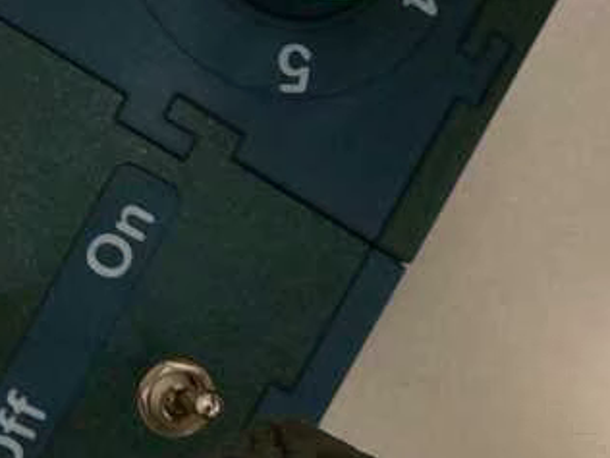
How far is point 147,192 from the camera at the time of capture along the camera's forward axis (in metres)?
0.170

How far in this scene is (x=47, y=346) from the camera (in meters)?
0.166

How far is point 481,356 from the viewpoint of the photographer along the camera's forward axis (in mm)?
297

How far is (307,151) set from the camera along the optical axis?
0.181 meters

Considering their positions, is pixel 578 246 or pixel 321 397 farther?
pixel 578 246

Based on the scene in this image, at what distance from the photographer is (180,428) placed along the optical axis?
17.5cm

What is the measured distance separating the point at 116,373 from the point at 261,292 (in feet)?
0.116

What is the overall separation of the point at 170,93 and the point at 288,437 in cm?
7.8

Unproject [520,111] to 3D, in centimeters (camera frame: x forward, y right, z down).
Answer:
(29.4, 7.1, -3.9)

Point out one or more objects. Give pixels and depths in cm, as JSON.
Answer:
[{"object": "bottom switch", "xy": [180, 402], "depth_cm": 17.4}]

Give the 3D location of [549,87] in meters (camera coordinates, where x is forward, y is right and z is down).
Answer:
(0.297, 0.081, -0.047)

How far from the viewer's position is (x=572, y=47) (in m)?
0.299

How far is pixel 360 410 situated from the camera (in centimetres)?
28.5

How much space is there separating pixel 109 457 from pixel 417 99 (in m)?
0.102

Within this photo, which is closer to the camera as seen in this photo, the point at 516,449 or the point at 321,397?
the point at 321,397

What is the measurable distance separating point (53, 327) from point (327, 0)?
0.272 feet

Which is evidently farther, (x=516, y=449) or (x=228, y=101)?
(x=516, y=449)

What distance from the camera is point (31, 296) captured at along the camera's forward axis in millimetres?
164
